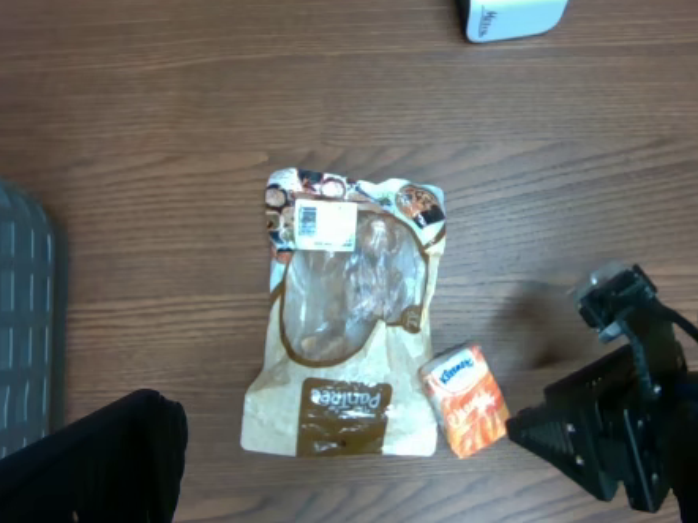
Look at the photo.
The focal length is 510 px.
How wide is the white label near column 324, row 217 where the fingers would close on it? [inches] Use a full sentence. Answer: To fit around the white label near column 324, row 217, the fingers should spread 1.9 in.
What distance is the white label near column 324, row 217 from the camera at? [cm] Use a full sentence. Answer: In this image, the depth of the white label near column 324, row 217 is roughly 41.0 cm.
